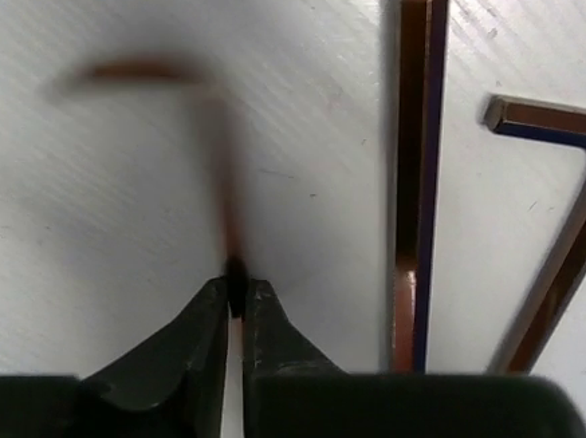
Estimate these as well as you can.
What is the depth value of the long ball-ended hex key at pixel <423, 133> in cm?
Answer: 12.5
What's the camera depth reading for the thin hex key at pixel <228, 180> in cm?
Answer: 13.2
Camera-to-point at <331, 197> range in cm?
Answer: 13.7
how far between the point at <377, 185> and the thin hex key at pixel <228, 180>
Give it in cm.
Answer: 3.8
Checking: how far is the point at <55, 327> from the long ball-ended hex key at pixel <423, 133> in cm?
Answer: 11.6
Which is nearer to us in this shot, the point at <393, 130> or the point at <55, 327>?
Answer: point at <393, 130>
